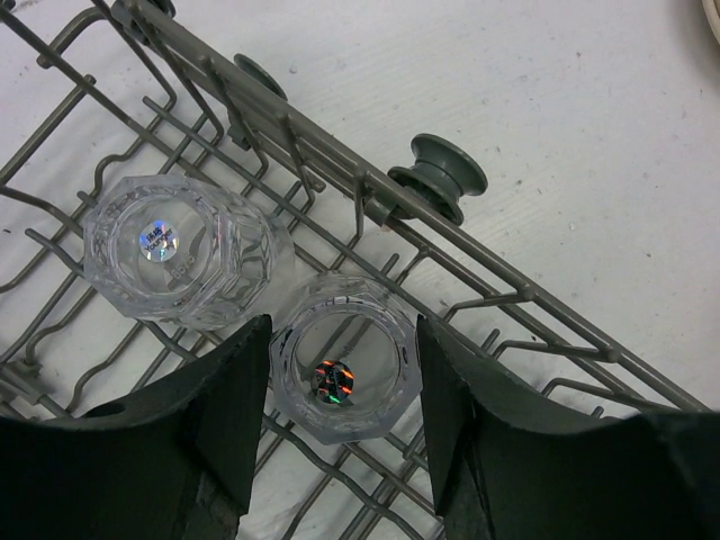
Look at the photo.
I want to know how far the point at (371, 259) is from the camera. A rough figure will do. 21 centimetres.
